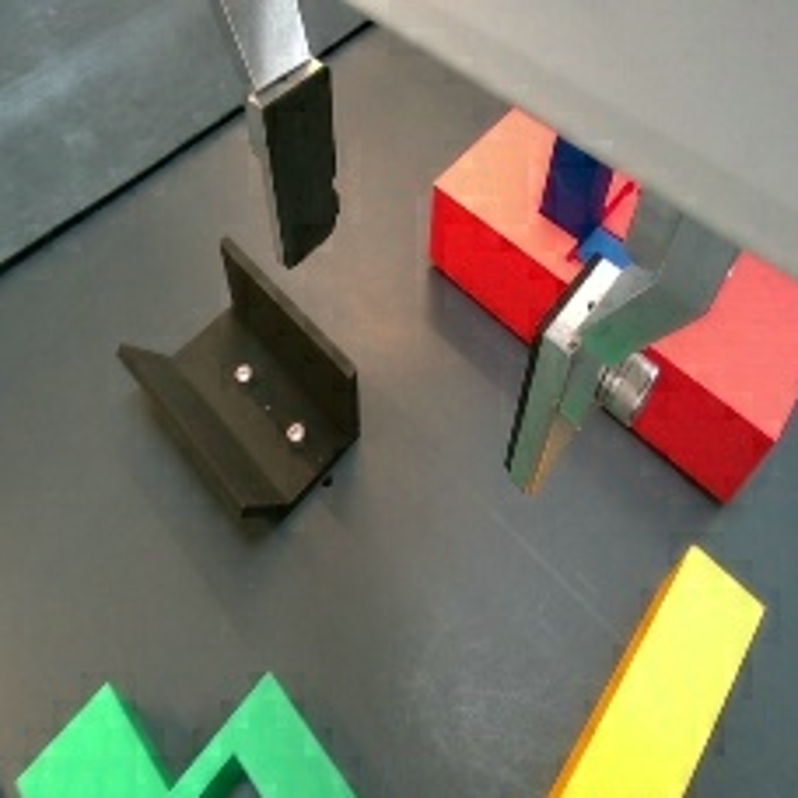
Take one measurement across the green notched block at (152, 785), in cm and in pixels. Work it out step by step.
Actual span ≈ 13.8 cm
Opposite edges: (19, 785), (344, 785)
Apparent span = 344 − 19 = 325 px
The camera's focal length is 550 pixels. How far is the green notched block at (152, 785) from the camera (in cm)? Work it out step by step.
Distance from the camera = focal length × actual span ÷ apparent span = 550 × 13.8 ÷ 325 = 23.4 cm
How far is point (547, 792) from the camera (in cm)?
25.7
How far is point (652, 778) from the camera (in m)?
0.23
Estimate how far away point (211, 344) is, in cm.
36.6
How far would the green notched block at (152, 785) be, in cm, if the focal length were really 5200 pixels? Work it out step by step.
Distance from the camera = focal length × actual span ÷ apparent span = 5200 × 13.8 ÷ 325 = 220.8 cm
